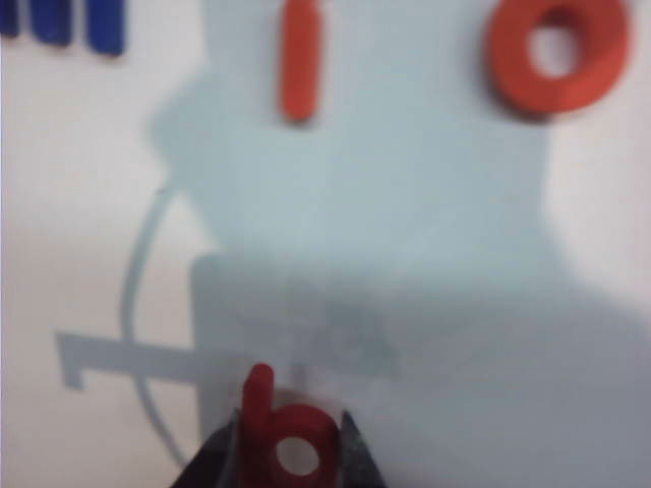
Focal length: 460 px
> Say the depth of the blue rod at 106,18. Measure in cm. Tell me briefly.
Approximately 9.5 centimeters.
